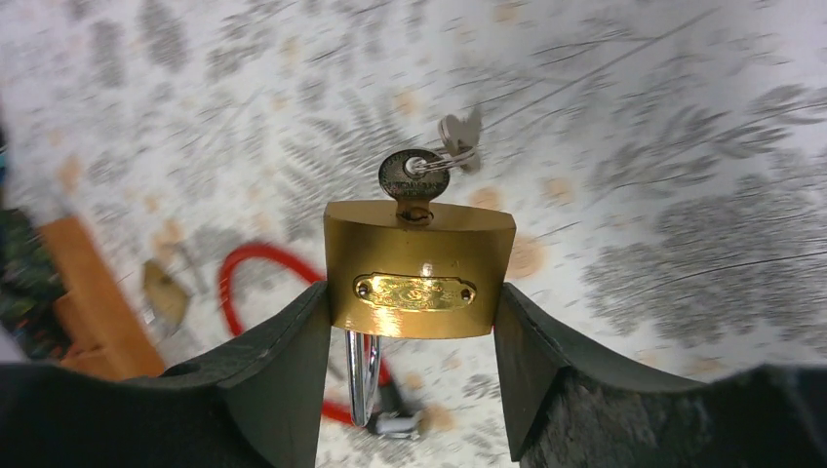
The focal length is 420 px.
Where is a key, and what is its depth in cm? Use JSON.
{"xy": [412, 187], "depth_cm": 12.1}
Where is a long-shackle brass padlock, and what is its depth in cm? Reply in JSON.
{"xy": [414, 275], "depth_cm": 12.7}
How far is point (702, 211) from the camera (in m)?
0.209
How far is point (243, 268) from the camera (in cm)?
41.0
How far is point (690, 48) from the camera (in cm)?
18.8
